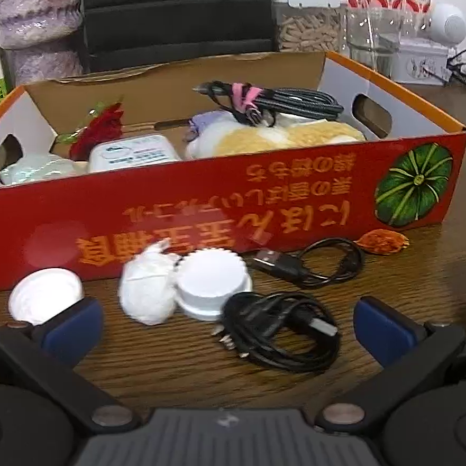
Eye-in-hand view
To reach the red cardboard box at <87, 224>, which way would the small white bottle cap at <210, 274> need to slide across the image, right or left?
left
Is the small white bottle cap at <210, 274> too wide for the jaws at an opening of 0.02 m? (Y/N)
Y
